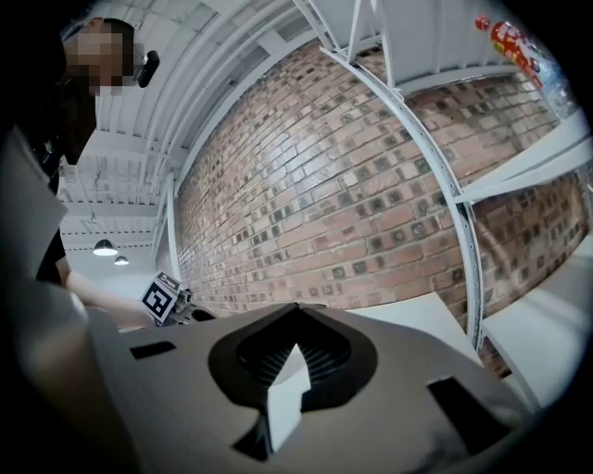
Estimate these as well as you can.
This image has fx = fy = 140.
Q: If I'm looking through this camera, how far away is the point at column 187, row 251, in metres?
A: roughly 1.411 m
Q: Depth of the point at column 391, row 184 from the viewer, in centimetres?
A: roughly 39.0 cm
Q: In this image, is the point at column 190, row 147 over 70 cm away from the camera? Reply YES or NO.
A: YES
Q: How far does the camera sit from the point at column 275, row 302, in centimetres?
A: roughly 66.7 cm
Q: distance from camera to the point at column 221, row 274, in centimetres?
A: roughly 94.5 cm
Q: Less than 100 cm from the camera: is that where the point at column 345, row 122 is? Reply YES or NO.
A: YES
